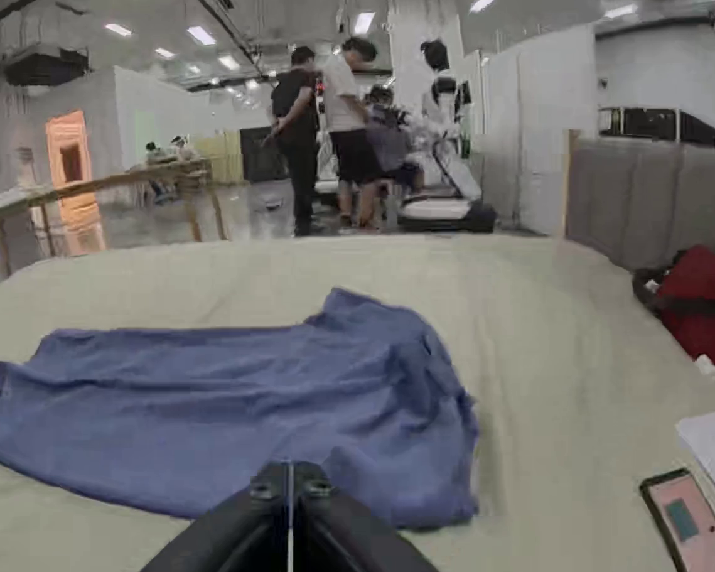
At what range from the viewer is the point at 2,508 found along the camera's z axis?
6.48 inches

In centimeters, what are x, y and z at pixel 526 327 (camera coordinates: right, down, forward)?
(27.2, 6.0, 53.1)

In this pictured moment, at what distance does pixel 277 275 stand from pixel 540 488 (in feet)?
2.088

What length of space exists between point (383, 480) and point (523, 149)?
343.8 cm

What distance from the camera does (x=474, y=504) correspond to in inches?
9.56

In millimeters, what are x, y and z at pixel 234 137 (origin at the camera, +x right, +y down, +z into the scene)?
(-2626, -3383, 7242)

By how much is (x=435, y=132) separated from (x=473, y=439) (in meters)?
2.293

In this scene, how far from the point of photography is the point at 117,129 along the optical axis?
213.02 inches

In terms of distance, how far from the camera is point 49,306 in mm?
622

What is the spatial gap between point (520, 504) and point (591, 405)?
0.183 metres

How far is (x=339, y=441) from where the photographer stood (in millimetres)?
299

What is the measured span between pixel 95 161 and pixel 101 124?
2.584 feet

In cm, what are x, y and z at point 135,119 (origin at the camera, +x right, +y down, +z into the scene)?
(-439.8, -360.9, 591.1)

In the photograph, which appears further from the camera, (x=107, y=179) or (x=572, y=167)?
(x=107, y=179)

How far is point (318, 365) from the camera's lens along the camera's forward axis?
418 mm

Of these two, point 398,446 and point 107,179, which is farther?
point 107,179

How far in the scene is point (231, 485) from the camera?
0.249m

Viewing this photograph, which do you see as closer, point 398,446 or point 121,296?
point 398,446

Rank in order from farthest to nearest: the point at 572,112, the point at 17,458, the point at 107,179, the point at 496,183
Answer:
the point at 496,183, the point at 572,112, the point at 107,179, the point at 17,458

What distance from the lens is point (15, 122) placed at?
444.6cm

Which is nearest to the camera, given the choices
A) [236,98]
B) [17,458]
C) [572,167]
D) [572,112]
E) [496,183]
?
[17,458]

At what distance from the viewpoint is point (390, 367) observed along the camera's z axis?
0.393 m

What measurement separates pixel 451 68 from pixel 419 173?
1103mm
